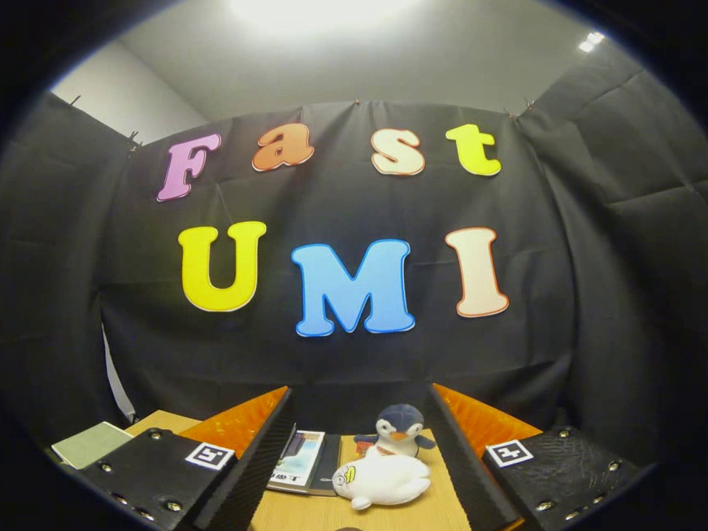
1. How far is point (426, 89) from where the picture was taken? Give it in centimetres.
121.5 centimetres
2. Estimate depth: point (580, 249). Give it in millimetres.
602 millimetres
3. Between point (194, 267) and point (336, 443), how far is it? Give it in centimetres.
72.3 centimetres
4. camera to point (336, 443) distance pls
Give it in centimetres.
54.4 centimetres
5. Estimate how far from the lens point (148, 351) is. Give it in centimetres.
66.0 centimetres
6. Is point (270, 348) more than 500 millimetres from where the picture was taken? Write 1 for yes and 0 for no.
1
